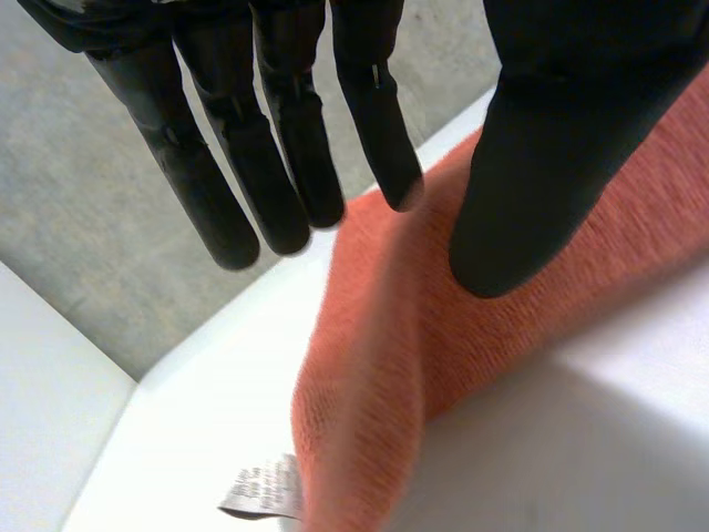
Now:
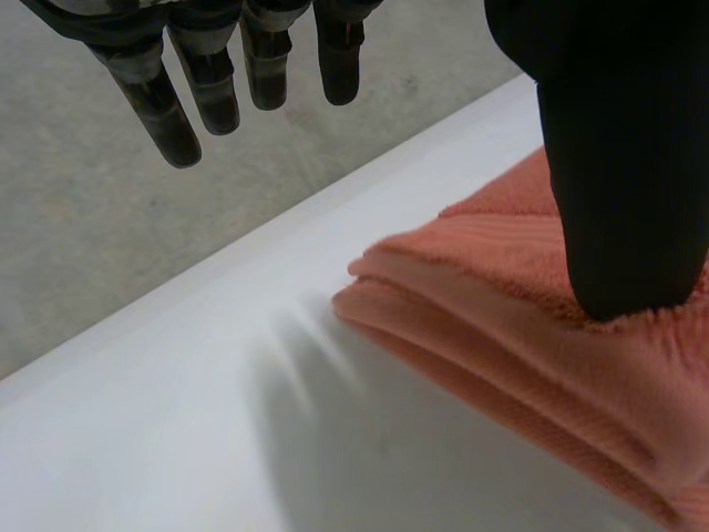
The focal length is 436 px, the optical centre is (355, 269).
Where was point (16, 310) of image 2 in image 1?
[180, 284]
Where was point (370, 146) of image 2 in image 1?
[468, 91]
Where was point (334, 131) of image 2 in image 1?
[431, 81]
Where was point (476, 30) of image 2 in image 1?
out of view
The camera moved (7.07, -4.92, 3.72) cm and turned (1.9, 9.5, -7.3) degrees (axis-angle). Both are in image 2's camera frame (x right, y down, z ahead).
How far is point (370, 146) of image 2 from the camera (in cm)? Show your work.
Same point in image 1: (468, 91)
Lens distortion: small
Corrected for the turn = (468, 91) rotated by (-1.9, -9.5, 7.3) degrees = (412, 124)
Parallax in x = 412 - 370 = 42 px
Pixels from centre = 412 - 355 = 57 px
Depth = (focal length × move right - pixels from centre × move ahead) / parallax = (436 × 7.07 - 57 × 3.72) / 42 = (3082.52 - 212.04) / 42 = 2870.48 / 42 = 68.3 cm
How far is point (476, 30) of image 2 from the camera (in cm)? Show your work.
Same point in image 1: out of view, so can't triangulate
Depth by eye ≈ 70.2 cm
